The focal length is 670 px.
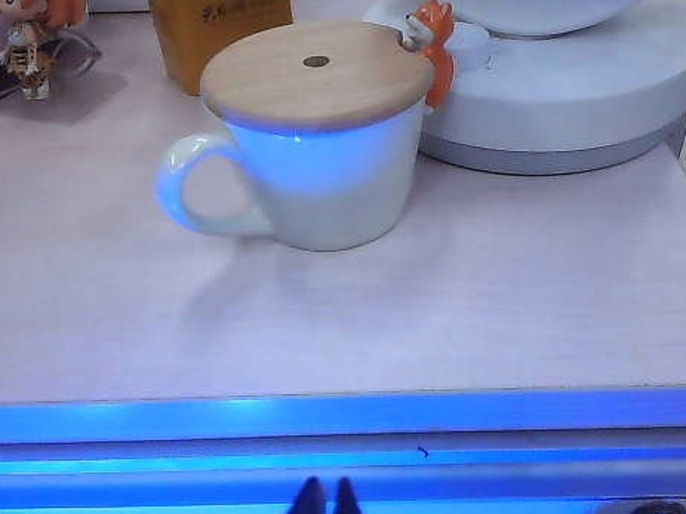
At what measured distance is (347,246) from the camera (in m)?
0.323

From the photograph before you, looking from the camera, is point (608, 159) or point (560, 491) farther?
point (608, 159)

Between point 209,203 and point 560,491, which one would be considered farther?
point 209,203

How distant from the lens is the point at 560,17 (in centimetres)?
35.8

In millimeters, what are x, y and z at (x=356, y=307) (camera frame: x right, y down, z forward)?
(6, 22, 294)

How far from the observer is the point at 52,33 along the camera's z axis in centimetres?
43.5

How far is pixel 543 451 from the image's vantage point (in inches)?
10.49

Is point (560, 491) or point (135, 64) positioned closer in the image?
point (560, 491)

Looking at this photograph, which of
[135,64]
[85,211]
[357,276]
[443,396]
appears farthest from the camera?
[135,64]

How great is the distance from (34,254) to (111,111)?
0.470ft

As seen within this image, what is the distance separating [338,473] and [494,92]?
194 mm

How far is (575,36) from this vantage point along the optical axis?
0.366m

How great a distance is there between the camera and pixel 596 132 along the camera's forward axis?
1.098 feet

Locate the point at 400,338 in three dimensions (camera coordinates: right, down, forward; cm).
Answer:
(2.4, 3.4, 27.8)

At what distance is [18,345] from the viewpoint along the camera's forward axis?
296 millimetres

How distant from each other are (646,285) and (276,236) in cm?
17.1

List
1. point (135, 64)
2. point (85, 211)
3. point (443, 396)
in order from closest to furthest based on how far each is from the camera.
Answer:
1. point (443, 396)
2. point (85, 211)
3. point (135, 64)

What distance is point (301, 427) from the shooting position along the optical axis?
26.9 cm

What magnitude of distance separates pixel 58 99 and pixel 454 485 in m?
0.364

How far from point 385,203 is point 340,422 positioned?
0.337ft

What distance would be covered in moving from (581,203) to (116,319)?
22.8 centimetres

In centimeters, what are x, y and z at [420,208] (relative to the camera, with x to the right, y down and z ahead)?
(4.0, -2.5, 34.3)

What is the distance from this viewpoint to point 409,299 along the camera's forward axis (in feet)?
0.968
